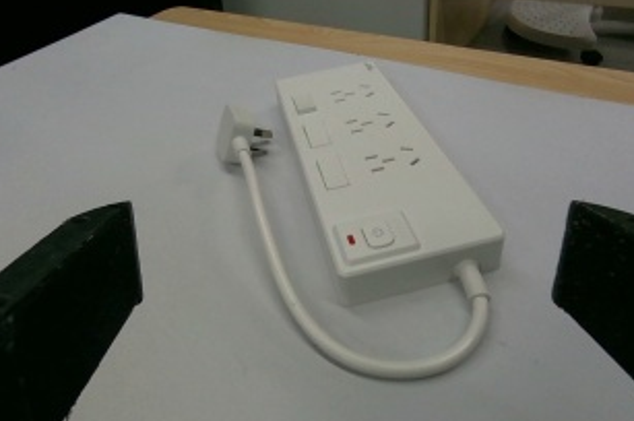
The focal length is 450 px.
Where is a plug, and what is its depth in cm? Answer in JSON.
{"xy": [236, 120], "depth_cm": 30.9}
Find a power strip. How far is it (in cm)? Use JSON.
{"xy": [407, 223], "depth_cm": 23.1}
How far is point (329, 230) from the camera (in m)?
0.237
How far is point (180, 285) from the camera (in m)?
0.251
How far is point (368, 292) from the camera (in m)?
0.223
